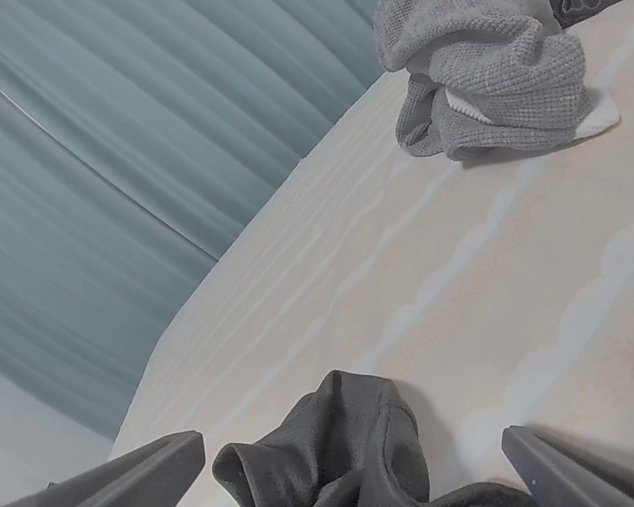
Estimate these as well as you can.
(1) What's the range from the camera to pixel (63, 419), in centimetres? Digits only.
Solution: 172.8
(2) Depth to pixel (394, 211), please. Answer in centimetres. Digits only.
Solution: 24.8
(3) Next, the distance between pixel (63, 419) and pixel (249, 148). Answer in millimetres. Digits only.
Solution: 2109
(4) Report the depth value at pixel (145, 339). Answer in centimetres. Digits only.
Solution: 161.0
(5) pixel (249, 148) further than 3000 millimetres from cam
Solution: No
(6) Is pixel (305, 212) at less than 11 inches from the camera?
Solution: No
